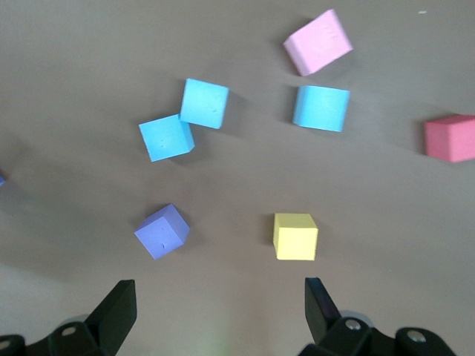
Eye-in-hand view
The answer for where the placed blue foam cube at [162, 233] is vertically in the image relative to the light blue block at [167, 136] is down.
From the camera's view, relative to the light blue block at [167, 136], the purple block at [320, 42] is on the right.
Toward the light blue block at [167, 136], the purple block at [320, 42] must move in the image in this vertical direction: down.
Compared with the placed blue foam cube at [162, 233], the jaws are further to the right in the image.
